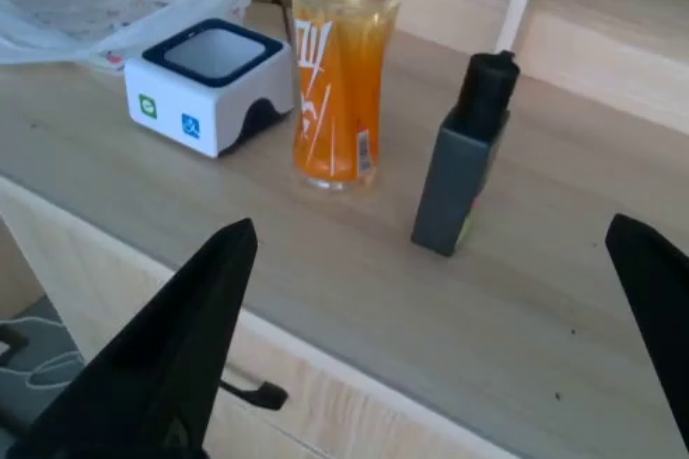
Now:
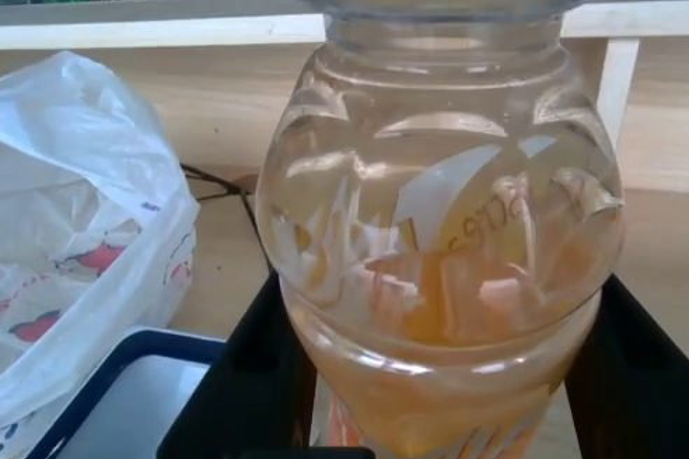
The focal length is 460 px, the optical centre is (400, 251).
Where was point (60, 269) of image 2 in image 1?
out of view
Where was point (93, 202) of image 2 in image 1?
out of view
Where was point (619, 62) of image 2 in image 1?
out of view
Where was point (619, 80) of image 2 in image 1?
out of view
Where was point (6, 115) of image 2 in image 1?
out of view
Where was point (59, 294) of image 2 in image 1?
out of view
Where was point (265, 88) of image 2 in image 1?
out of view
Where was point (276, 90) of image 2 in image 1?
out of view
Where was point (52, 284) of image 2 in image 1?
out of view
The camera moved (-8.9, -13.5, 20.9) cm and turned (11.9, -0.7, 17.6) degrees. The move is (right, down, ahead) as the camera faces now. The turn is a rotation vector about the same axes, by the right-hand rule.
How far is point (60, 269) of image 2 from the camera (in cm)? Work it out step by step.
Match in image 1: out of view, so can't triangulate
Depth by eye ≈ 39.7 cm
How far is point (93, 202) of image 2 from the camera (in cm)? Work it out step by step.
Match in image 1: out of view, so can't triangulate
Depth by eye ≈ 45.4 cm
